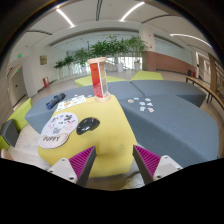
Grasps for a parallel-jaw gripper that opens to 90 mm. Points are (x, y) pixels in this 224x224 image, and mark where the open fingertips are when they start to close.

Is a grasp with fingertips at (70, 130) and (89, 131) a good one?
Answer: No

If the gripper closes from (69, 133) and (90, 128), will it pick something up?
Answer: No

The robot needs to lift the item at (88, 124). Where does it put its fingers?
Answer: [[75, 125], [85, 137]]

